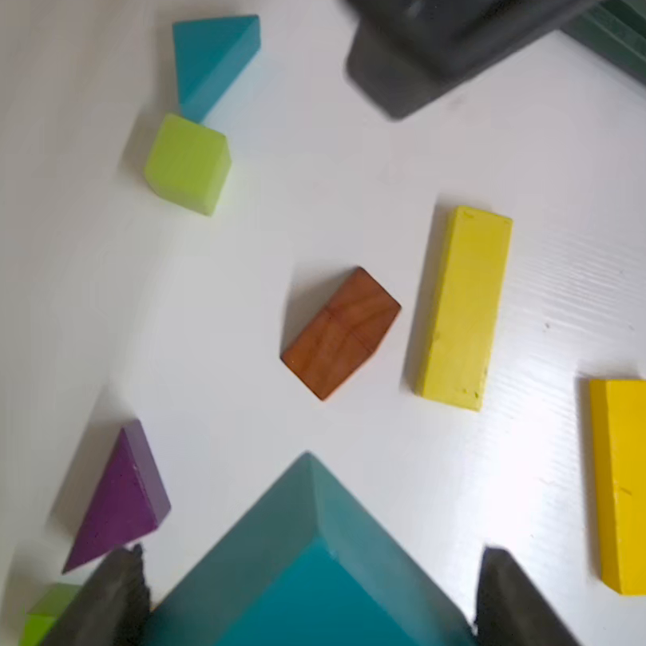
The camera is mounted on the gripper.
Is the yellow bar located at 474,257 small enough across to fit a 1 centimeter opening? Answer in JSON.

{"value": false}

